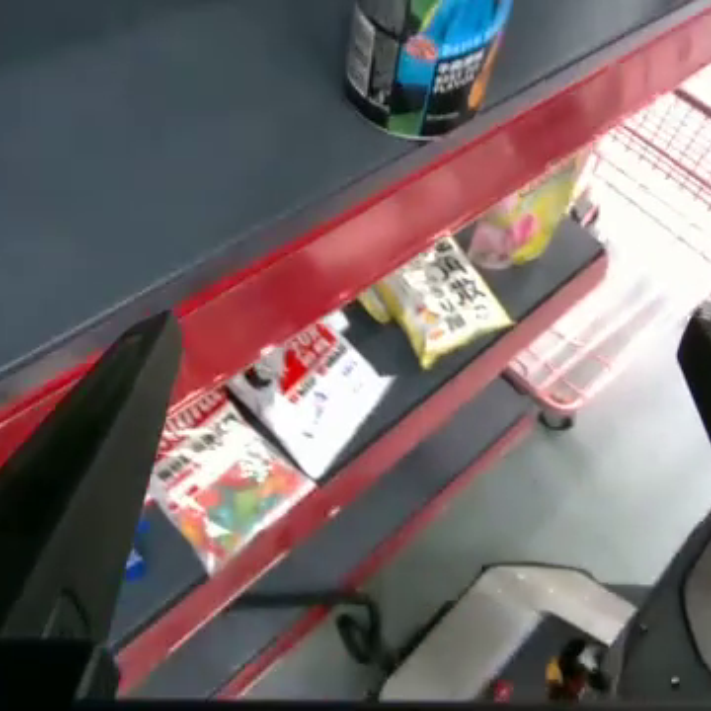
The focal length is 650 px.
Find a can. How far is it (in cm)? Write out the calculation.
Position in the image: (423, 42)
Opposite edges: (348, 69), (490, 69)
Size in the image = 490 - 348 = 142 px
Actual size ≈ 6.2 cm
Depth = focal length * actual size / size in the image = 650 * 6.2 / 142 = 28.4 cm
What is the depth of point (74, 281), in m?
0.226
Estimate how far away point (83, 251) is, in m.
0.233
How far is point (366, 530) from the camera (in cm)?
103.7
